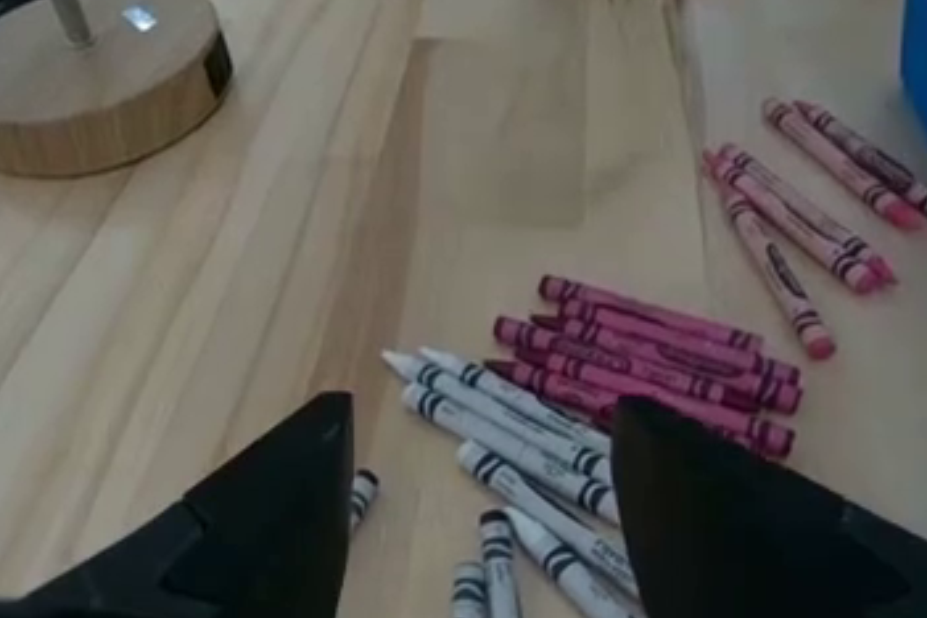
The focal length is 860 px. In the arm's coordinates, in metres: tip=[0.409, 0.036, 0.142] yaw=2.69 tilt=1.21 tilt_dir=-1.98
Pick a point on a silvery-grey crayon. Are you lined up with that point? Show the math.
Silvery-grey crayon: at (492, 526)
Spot straight below the gripper: below the image
Error right in the image ~ 0.000 m
Error up in the image ~ 0.074 m
Image right, in the arm's axes = (cos(yaw), sin(yaw)) = (cos(2.69), sin(2.69)) = (-0.900, 0.436)
Image up, in the arm's axes = (-sin(yaw), cos(yaw)) = (-0.436, -0.900)
Move = error right * image right + error up * image up = 0.000 * (-0.900, 0.436) + 0.074 * (-0.436, -0.900) = (-0.032, -0.067) m
Target = tip + move = (0.409, 0.036) + (-0.032, -0.067) = (0.377, -0.031) m
Distance to move = sqrt((-0.032)**2 + (-0.067)**2) = 0.074 m
Lined up (within 0.02 m)? 0.074 >= 0.02, so no
